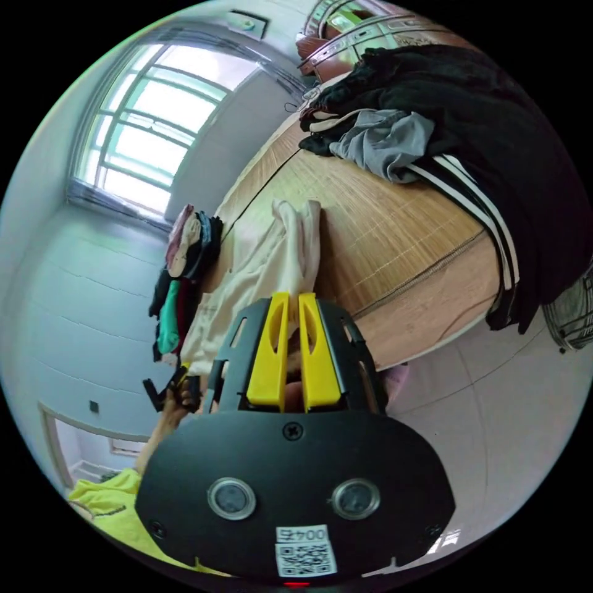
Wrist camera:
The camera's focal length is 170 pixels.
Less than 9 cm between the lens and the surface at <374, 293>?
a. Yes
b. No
b
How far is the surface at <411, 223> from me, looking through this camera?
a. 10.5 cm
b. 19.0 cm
b
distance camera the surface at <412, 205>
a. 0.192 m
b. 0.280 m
a
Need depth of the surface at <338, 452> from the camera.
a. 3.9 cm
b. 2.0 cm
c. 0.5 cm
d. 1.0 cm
a
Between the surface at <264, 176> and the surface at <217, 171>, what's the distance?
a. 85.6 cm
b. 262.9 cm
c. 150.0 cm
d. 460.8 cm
c
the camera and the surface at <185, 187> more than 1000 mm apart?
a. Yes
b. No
a
